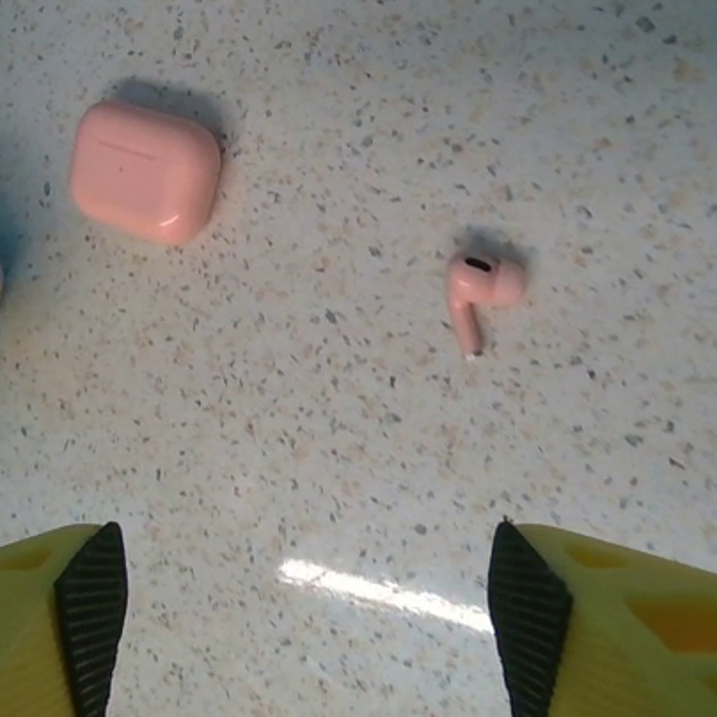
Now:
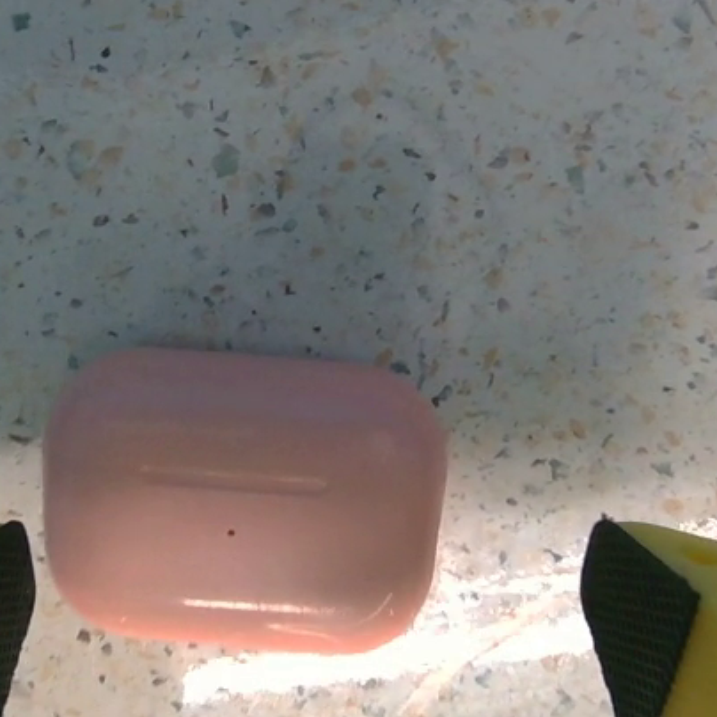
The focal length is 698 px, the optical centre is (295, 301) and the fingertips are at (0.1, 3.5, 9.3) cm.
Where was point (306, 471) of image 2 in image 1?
[147, 148]
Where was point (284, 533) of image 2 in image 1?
[137, 173]
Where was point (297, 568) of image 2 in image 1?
[139, 189]
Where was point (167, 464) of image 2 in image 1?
[107, 136]
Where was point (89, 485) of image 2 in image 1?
[84, 142]
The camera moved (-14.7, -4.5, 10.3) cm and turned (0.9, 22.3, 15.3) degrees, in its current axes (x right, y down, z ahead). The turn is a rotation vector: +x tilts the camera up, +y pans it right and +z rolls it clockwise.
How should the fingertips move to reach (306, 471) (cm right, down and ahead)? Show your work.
Match in image 1: (147, 148)
Lens distortion: small
Corrected for the turn = (147, 148) rotated by (-0.9, -22.3, -15.3) degrees = (-221, 225)
Parallax in x = -221 - 306 = -527 px
Pixels from centre = -221 - 295 = -516 px
Depth = (focal length * move right - pixels from centre * move ahead) / parallax = (698 * (-14.7) - (-516) * 10.3) / (-527) = (-10260.6 - (-5314.8)) / (-527) = -4945.8 / (-527) = 9.4 cm
Right of the camera = (x - centre x) * depth / focal length = (306 - 295) * 9.4 / 698 = 0.1 cm
Down from the camera = (y - centre y) * depth / focal length = (471 - 301) * 9.4 / 698 = 2.3 cm
From the fingertips = (right, down, depth) - fingertips = (0.1, 2.3, 9.4) - (0.1, 3.5, 9.3) = (0.0, -1.2, 0.1) cm
Between the fingers? maybe
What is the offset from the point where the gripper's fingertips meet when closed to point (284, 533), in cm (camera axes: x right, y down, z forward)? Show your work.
Match in image 1: (137, 173)
Lens distortion: small
Corrected for the turn = (137, 173) rotated by (-0.9, -22.3, -15.3) degrees = (-226, 256)
Parallax in x = -226 - 284 = -510 px
Pixels from centre = -226 - 295 = -521 px
Depth = (focal length * move right - pixels from centre * move ahead) / parallax = (698 * (-14.7) - (-521) * 10.3) / (-510) = (-10260.6 - (-5366.3)) / (-510) = -4894.3 / (-510) = 9.6 cm
Right of the camera = (x - centre x) * depth / focal length = (284 - 295) * 9.6 / 698 = -0.2 cm
Down from the camera = (y - centre y) * depth / focal length = (533 - 301) * 9.6 / 698 = 3.2 cm
From the fingertips = (right, down, depth) - fingertips = (-0.2, 3.2, 9.6) - (0.1, 3.5, 9.3) = (-0.3, -0.3, 0.3) cm
Between the fingers? yes
